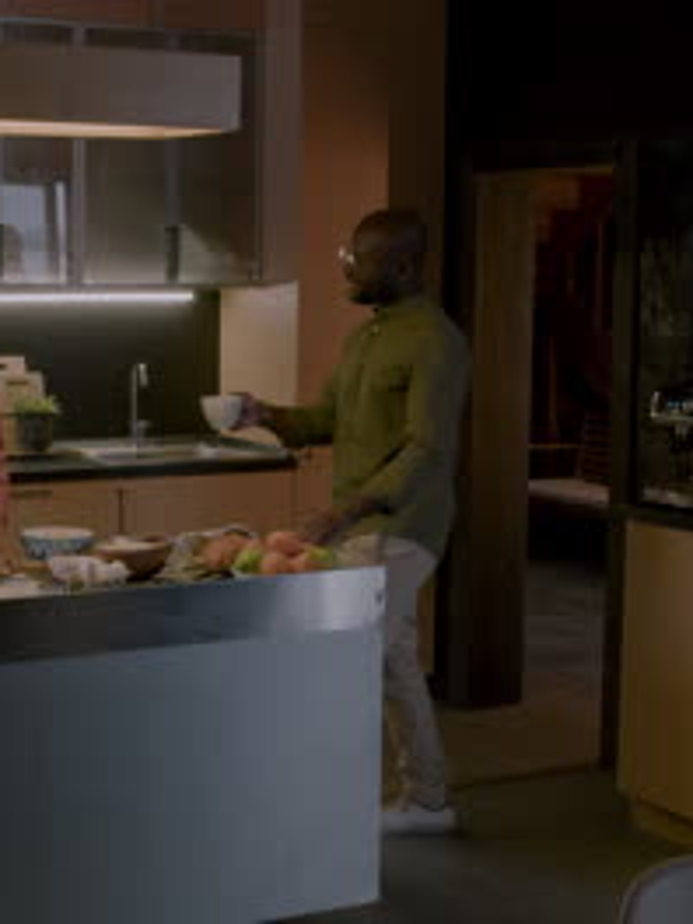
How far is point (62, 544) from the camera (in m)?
4.154
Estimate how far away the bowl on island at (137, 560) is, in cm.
409.0
